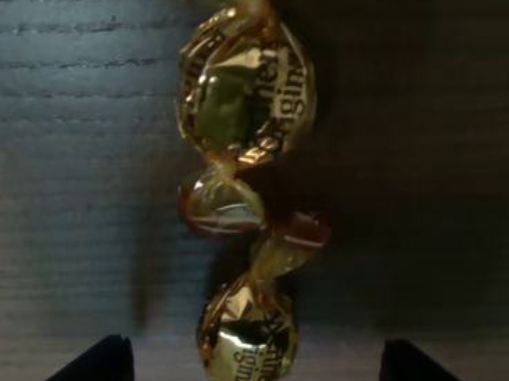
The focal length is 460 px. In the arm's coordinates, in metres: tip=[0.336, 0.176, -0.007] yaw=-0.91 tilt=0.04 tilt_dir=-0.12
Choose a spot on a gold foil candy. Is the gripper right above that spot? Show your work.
Gold foil candy: pixel (247, 333)
Where the gripper would land: (263, 340)
Error right in the picture ~ -0.004 m
Error up in the picture ~ 0.008 m
Picture right, in the arm's axes = (cos(yaw), sin(yaw)) = (cos(-0.91), sin(-0.91)) = (0.614, -0.790)
Picture up, in the arm's axes = (-sin(yaw), cos(yaw)) = (0.790, 0.614)
Move = error right * picture right + error up * picture up = -0.004 * (0.614, -0.790) + 0.008 * (0.790, 0.614) = (0.004, 0.008) m
Target = tip + move = (0.336, 0.176) + (0.004, 0.008) = (0.340, 0.184) m
Distance to move = sqrt(0.004**2 + 0.008**2) = 0.009 m
Lined up (within 0.02 m)? 0.009 < 0.02, so yes
